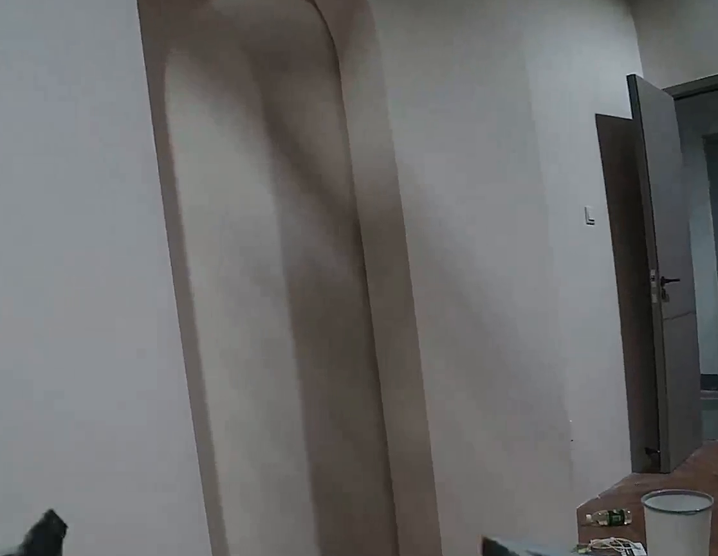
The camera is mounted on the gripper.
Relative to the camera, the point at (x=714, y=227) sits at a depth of 5.28 m.
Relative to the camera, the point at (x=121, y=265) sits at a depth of 1.25 m.
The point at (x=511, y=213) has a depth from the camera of 2.33 m.
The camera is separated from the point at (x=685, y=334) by 3.46 m.
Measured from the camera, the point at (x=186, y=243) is 1.60 m away.
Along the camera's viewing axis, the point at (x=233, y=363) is 1.64 m out.
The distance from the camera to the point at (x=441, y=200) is 2.05 m.
